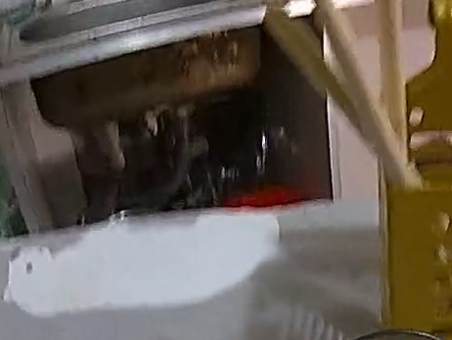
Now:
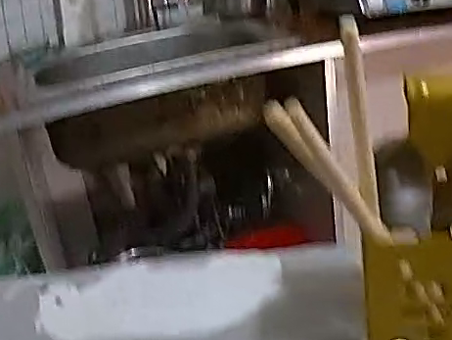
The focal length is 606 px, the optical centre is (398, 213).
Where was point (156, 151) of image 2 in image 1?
[146, 109]
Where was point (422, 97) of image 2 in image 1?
out of view
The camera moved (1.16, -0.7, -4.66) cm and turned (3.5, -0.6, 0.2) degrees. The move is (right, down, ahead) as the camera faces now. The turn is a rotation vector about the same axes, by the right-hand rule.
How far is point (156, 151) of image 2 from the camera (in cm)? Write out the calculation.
Match in image 1: (146, 109)
Lens distortion: too large to triangulate
Depth ~ 103.7 cm
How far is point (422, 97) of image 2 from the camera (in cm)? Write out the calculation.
Match in image 1: out of view, so can't triangulate
Depth ~ 26.6 cm
